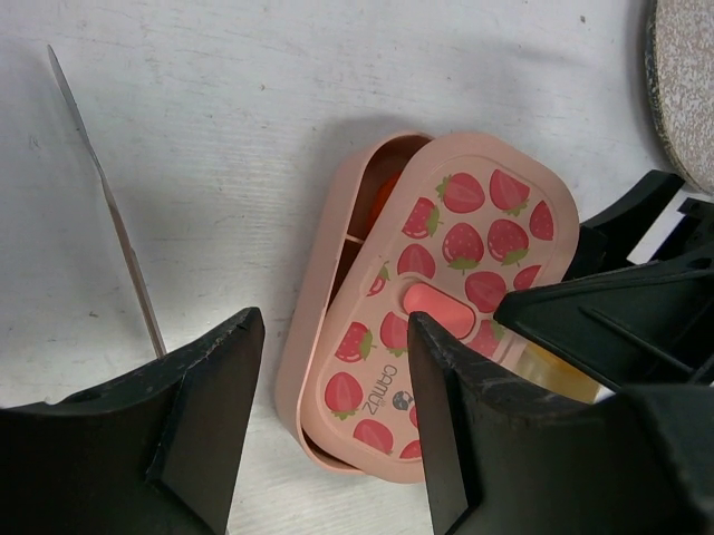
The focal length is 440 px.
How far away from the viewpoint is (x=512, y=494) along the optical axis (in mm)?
61

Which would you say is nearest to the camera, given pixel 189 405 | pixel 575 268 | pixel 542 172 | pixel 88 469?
pixel 88 469

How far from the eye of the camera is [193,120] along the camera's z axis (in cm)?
22.4

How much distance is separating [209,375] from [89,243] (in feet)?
0.479

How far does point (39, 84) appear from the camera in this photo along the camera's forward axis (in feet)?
0.630

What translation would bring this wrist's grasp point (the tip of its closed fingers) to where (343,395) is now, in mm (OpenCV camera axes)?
(3, 45, 69)

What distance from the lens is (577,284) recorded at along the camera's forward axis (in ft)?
0.607

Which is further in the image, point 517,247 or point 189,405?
point 517,247

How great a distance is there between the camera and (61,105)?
197mm

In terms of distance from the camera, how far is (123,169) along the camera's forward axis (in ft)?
0.689

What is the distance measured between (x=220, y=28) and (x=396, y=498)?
31.1 cm

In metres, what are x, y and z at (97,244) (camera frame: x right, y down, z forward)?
(-0.120, -0.013, 0.207)

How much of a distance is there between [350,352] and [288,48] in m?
0.172

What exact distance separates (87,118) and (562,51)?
350mm

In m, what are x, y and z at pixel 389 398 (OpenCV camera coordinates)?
(0.022, 0.067, 0.233)

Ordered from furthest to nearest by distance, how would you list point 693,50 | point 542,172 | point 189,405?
point 693,50 → point 542,172 → point 189,405

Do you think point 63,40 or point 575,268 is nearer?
point 63,40

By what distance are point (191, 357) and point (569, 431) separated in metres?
0.080

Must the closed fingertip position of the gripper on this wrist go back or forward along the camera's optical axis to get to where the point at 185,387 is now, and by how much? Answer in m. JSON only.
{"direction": "back", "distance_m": 0.065}

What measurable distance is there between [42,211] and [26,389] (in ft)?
0.267

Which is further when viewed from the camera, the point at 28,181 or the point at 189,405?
the point at 28,181

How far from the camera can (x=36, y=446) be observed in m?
0.048

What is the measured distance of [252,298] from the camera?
0.803 ft

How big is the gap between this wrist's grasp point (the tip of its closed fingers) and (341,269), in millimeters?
80

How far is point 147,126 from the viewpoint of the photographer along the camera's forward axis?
21.4cm

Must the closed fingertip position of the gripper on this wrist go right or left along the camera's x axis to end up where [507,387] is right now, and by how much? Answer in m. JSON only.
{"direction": "right", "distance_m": 0.035}

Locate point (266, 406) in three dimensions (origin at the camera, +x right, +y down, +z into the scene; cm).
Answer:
(-4.8, 7.8, 25.2)
